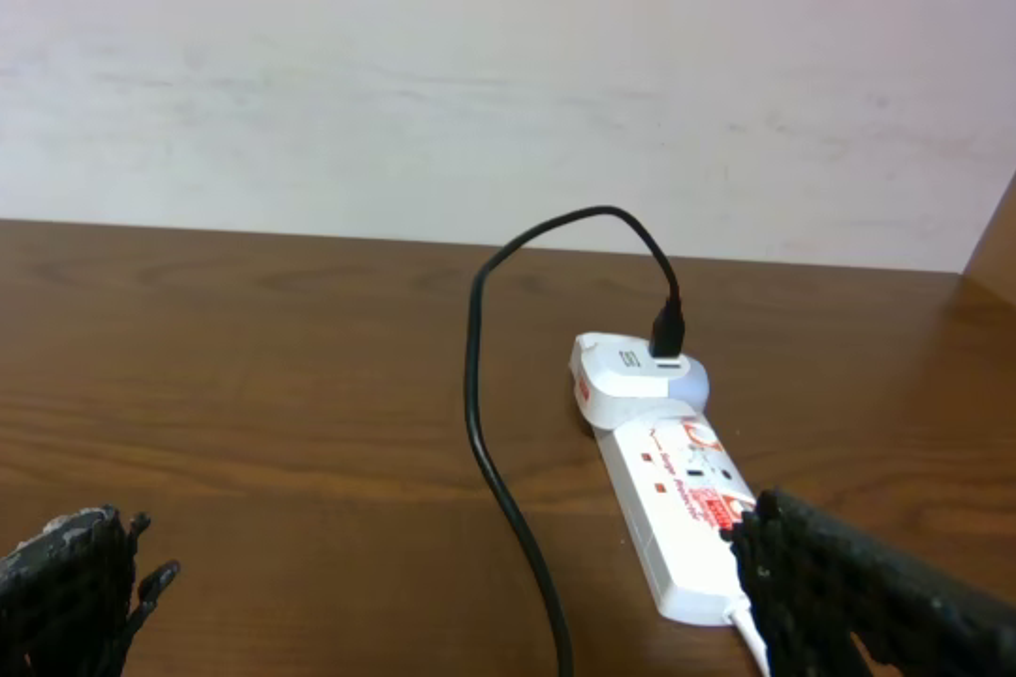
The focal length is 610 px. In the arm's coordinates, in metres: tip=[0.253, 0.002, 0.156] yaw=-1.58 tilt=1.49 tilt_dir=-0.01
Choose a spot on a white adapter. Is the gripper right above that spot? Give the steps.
White adapter: pixel (682, 489)
Going straight down, the gripper lands: below the picture
Offset right in the picture ≈ 0.133 m
Offset up in the picture ≈ 0.160 m
Picture right, in the arm's axes = (cos(yaw), sin(yaw)) = (cos(-1.58), sin(-1.58)) = (-0.009, -1.000)
Picture up, in the arm's axes = (-sin(yaw), cos(yaw)) = (1.000, -0.009)
Move = offset right × picture right + offset up × picture up = 0.133 × (-0.009, -1.000) + 0.160 × (1.000, -0.009) = (0.159, -0.134) m
New position = tip + move = (0.253, 0.002) + (0.159, -0.134) = (0.412, -0.132) m
Distance to move = √(0.159² + (-0.134)²) = 0.208 m
Lined up (within 0.02 m)? 0.208 ≥ 0.02, so no
